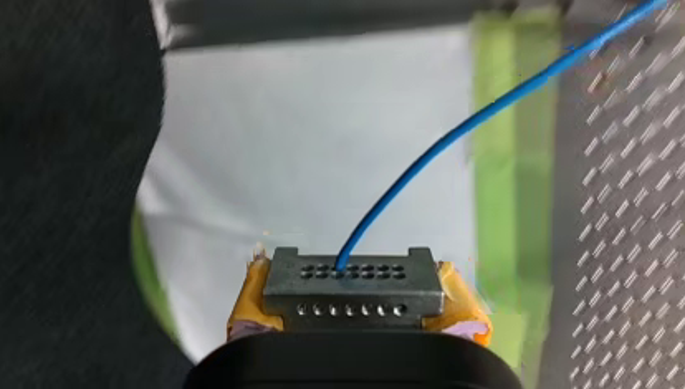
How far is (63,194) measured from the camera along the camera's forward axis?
1.492 ft

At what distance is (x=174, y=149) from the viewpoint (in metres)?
0.497

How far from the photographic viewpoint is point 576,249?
1.096 feet

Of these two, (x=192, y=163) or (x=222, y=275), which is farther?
(x=222, y=275)

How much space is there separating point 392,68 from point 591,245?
17.9 centimetres

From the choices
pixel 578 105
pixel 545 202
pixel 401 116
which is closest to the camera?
pixel 578 105

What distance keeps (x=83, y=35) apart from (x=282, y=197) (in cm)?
20.4

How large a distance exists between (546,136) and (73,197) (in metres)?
0.409

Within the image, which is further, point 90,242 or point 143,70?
point 90,242

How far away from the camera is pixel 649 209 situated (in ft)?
0.999

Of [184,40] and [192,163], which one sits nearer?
[184,40]

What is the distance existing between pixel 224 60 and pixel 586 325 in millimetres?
348

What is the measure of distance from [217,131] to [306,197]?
0.106 m

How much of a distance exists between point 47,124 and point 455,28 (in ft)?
1.076

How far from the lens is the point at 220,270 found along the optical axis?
1.738 feet

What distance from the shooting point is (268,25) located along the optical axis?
38.9 cm

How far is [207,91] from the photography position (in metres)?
0.446

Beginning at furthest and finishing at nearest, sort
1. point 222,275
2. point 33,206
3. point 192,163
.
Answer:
point 222,275, point 192,163, point 33,206

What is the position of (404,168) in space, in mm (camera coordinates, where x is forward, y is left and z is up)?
(375, -47, 20)

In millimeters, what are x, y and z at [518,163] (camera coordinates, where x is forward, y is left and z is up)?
(332, -117, 21)

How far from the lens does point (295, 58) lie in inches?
15.27

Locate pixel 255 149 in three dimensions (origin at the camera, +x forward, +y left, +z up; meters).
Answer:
(0.443, 0.077, 0.040)

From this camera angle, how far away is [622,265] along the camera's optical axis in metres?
0.324
